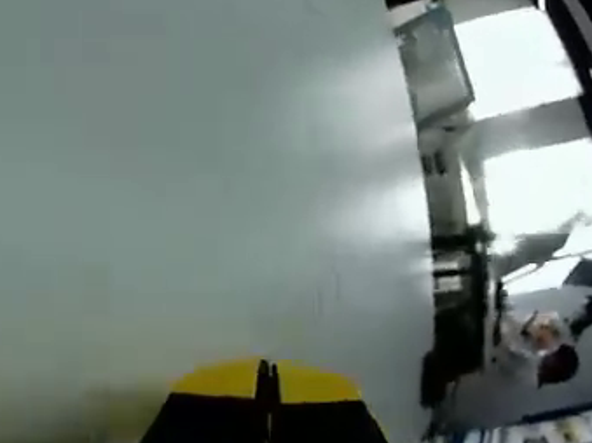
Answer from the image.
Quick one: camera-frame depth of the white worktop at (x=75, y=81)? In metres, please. Roughly 0.125 m from the viewpoint.
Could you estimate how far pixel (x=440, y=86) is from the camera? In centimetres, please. About 126.3 cm.
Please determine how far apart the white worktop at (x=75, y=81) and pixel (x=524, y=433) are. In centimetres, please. Approximately 410.0 cm.
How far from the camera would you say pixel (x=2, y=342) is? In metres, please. Estimated at 0.089 m.
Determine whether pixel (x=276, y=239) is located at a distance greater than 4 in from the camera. Yes.
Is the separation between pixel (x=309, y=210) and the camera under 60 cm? Yes.
